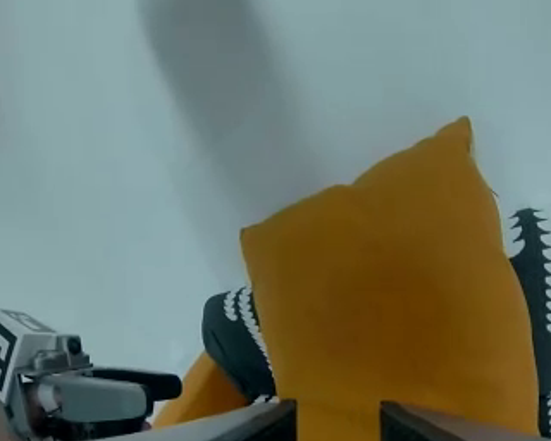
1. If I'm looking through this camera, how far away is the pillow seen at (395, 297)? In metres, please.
approximately 0.231m
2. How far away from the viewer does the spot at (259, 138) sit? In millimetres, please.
approximately 415mm
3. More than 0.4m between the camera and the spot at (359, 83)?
no
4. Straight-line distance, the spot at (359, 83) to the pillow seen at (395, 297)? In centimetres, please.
approximately 26.2cm
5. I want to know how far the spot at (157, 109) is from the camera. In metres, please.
approximately 0.493m
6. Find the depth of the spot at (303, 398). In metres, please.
approximately 0.289m
